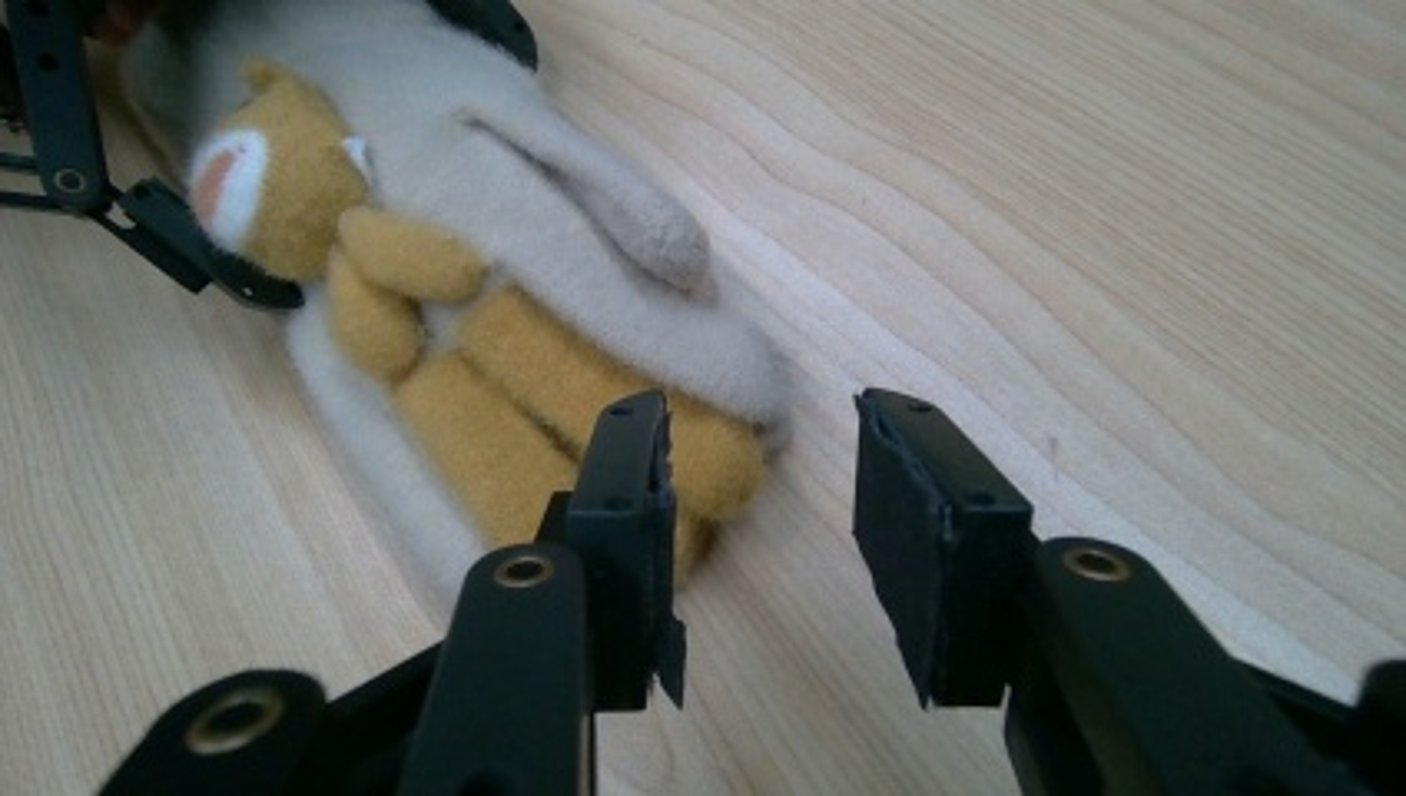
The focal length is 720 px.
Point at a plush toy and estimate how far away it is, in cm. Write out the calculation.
Location: (499, 260)
Opposite edges: (303, 371), (628, 165)
Size in the image = √((628 - 303)² + (371 - 165)²) = 385 px
Physical size ≈ 8.7 cm
Distance = focal length · physical size / size in the image = 720 · 8.7 / 385 = 16.3 cm
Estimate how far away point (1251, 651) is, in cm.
13.1
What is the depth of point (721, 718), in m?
0.136
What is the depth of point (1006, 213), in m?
0.178
